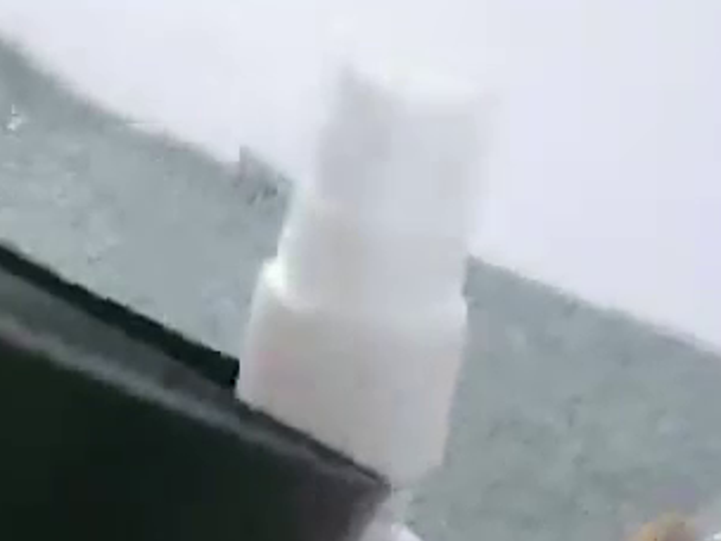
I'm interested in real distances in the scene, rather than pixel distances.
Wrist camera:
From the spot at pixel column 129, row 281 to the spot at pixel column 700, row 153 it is 11.9 inches.
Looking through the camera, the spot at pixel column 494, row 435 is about 19.1 inches away.
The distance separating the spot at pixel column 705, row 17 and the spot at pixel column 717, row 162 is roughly 2.7 inches.
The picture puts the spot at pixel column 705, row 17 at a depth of 20.1 inches.
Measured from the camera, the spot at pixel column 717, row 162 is 20.9 inches away.
